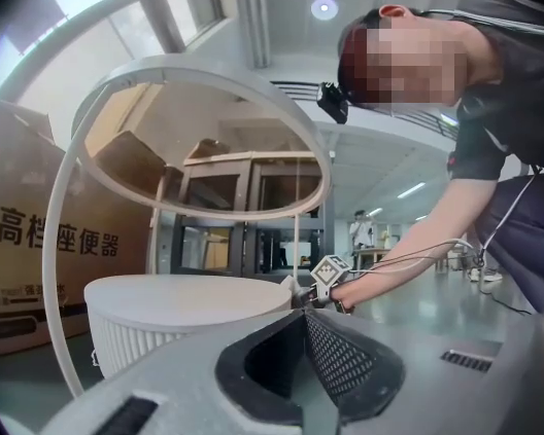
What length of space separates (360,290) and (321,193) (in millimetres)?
247

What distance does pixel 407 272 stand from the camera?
0.236 m

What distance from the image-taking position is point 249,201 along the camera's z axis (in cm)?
74.7

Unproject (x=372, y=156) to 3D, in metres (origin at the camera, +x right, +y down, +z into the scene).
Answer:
(2.245, -1.457, 3.023)

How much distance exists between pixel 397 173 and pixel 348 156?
1545 millimetres

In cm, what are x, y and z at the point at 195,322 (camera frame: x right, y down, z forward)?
(-9.5, 12.1, 15.6)

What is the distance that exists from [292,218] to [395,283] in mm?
504

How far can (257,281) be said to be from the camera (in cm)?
49.6

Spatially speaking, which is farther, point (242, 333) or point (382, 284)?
point (382, 284)

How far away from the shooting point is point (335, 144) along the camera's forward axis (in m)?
2.942

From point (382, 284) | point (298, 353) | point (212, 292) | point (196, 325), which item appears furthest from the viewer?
point (212, 292)

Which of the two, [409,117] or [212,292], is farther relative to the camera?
[409,117]

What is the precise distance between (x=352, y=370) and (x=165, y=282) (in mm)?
479

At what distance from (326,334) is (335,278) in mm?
288

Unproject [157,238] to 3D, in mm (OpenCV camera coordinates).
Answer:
(-656, 104, 805)

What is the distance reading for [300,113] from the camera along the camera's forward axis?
17.4 cm

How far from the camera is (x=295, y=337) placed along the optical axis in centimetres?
8.4

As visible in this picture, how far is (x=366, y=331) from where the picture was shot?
0.059 meters

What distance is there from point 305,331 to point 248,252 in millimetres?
616

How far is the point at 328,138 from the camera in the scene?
9.112 feet

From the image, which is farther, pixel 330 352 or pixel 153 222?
pixel 153 222

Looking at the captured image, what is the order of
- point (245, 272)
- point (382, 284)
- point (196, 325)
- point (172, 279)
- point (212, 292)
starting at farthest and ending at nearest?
1. point (245, 272)
2. point (172, 279)
3. point (212, 292)
4. point (382, 284)
5. point (196, 325)

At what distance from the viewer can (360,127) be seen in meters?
2.194
